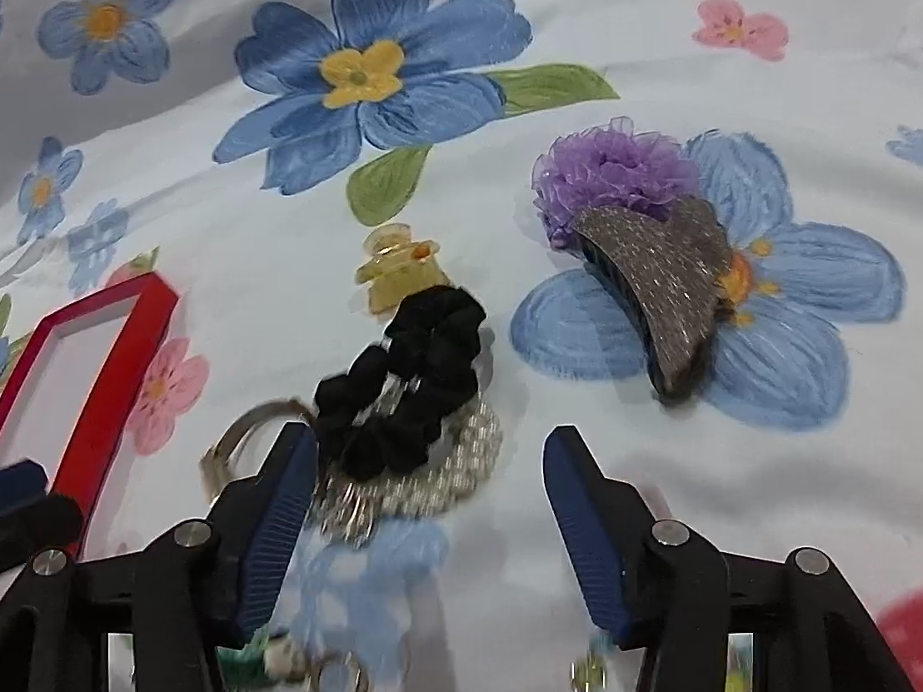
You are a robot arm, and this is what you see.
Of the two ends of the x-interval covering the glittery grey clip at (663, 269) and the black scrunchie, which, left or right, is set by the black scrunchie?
Left
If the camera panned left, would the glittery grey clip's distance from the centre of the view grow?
Yes
